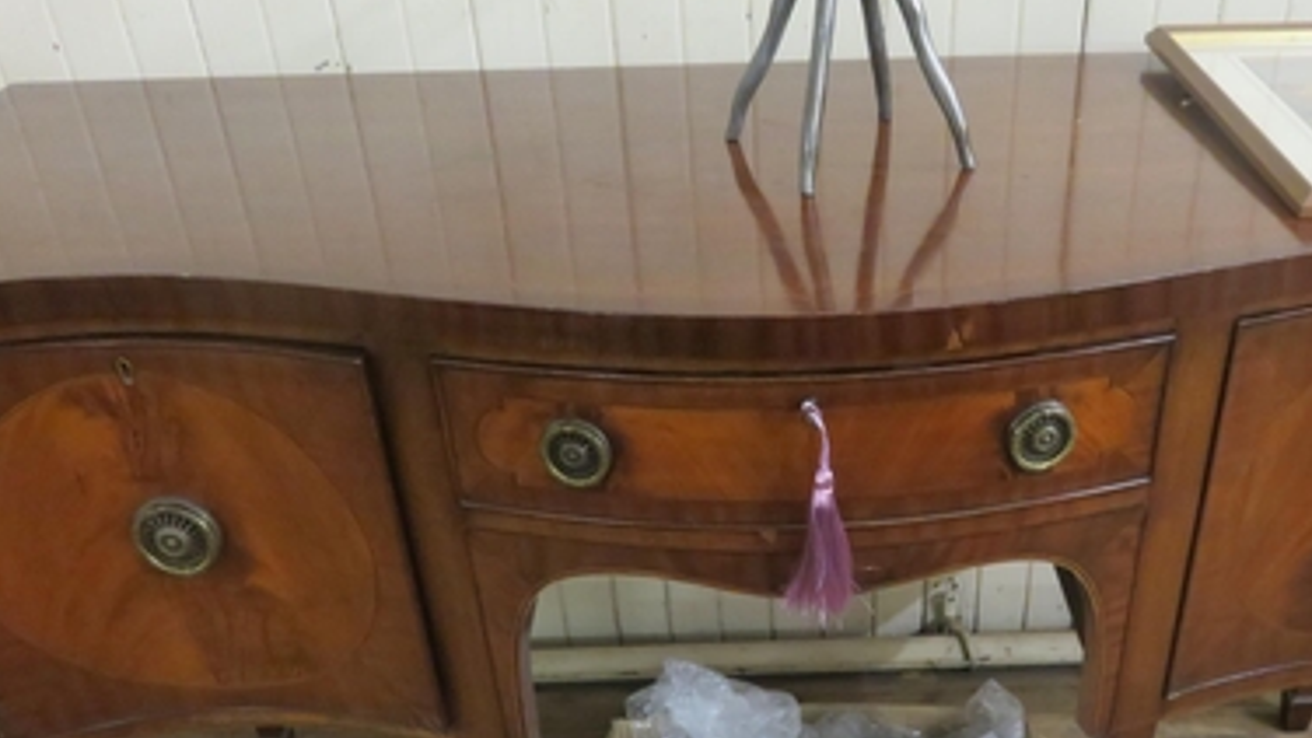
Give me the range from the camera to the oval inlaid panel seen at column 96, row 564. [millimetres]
1507 millimetres from the camera.
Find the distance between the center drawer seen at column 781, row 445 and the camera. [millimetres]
About 1386 millimetres.
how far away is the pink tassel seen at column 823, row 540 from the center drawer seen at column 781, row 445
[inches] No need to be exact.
Around 3 inches, point to point.
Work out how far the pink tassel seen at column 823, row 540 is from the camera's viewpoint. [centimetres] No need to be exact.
139 centimetres, roughly.
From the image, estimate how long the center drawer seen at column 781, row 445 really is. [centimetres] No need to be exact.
Somewhere around 52 centimetres.
